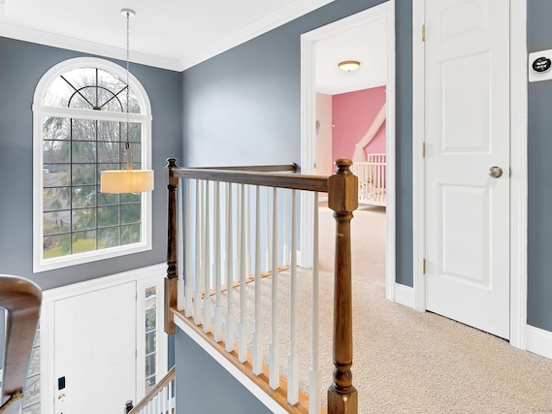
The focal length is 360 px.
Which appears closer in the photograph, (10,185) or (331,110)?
(10,185)

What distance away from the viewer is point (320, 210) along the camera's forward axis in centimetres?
647

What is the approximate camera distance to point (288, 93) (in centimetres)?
332

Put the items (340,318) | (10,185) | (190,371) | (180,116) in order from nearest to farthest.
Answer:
(340,318) < (190,371) < (10,185) < (180,116)

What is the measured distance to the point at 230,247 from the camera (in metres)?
1.87

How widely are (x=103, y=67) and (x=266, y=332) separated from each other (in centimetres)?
403

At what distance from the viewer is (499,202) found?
6.39 ft

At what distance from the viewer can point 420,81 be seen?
7.40 feet

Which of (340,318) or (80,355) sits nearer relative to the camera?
(340,318)

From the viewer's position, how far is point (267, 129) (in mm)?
3631

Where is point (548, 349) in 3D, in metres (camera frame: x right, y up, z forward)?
(1.37, -0.72, 1.79)

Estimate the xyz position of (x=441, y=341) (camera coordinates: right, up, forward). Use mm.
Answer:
(902, -733, 1932)

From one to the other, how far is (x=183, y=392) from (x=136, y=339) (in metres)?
2.83

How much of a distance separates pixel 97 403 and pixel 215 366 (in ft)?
11.4

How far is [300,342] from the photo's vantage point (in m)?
1.91

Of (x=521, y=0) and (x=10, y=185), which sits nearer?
(x=521, y=0)

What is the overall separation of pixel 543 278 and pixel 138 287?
4449mm

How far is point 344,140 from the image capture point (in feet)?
26.4

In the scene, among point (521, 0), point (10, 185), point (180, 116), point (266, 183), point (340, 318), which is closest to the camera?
point (340, 318)

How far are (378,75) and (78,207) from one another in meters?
5.14

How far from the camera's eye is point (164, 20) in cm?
360

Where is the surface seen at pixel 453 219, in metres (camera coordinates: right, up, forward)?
(1.08, -0.08, 2.16)

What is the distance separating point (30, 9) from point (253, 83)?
2.20 m
